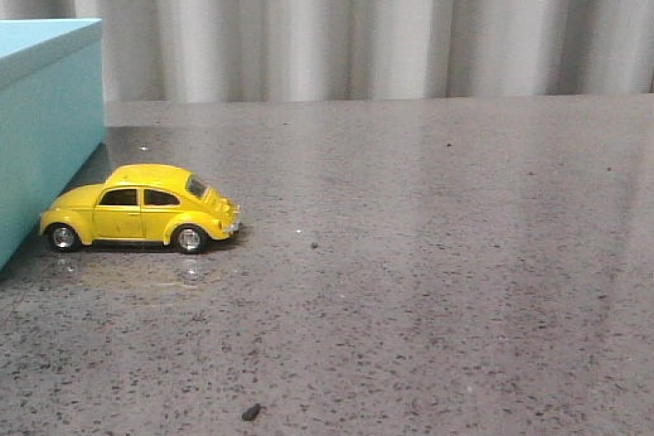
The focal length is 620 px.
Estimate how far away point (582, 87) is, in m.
0.762
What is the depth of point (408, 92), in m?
0.717
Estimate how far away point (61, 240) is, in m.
0.331
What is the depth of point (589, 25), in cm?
74.5
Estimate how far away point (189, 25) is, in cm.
69.7
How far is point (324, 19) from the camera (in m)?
0.699
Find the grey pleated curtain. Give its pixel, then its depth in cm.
(304, 23), 69.0 cm
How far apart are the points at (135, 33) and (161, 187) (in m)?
0.488
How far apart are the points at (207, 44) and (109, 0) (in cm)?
12.0
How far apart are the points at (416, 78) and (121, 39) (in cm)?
34.6
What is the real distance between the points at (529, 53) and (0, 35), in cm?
55.4
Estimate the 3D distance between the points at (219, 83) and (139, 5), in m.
0.139
